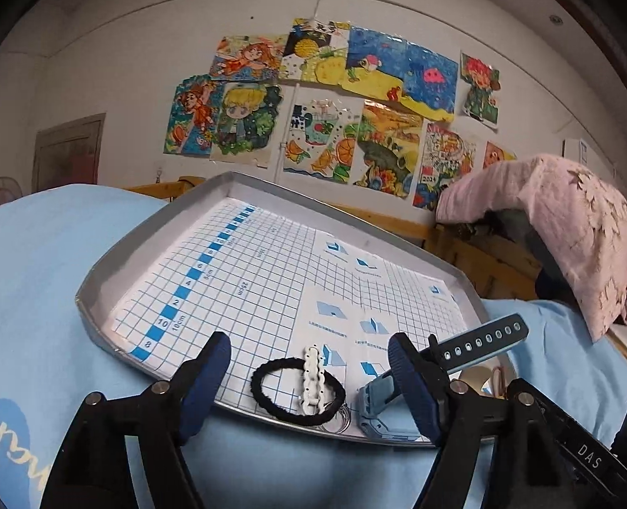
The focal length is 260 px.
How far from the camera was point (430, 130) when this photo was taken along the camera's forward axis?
88.9 centimetres

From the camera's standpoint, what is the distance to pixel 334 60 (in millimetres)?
814

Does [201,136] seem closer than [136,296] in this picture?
No

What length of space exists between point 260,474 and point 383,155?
3.364ft

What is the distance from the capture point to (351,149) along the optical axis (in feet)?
3.053

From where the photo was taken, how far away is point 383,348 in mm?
186

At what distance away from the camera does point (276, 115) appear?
894 mm

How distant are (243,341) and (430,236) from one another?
0.982 m

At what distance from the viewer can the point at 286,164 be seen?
95.4cm

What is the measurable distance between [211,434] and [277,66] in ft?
3.701

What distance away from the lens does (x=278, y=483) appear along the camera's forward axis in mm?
86

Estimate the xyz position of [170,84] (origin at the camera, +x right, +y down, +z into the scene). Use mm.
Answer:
(-638, -782, 833)

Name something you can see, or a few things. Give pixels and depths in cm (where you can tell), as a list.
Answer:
- blue watch (476,346): 9.4 cm
- grey tray (156,233): 17.5 cm
- pink blanket (572,229)

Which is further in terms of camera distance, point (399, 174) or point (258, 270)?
point (399, 174)

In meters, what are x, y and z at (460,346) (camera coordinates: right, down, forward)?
(0.068, 0.041, 0.098)

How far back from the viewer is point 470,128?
2.855ft

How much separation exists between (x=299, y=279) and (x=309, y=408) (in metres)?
0.116

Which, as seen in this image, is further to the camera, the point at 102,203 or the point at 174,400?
the point at 102,203
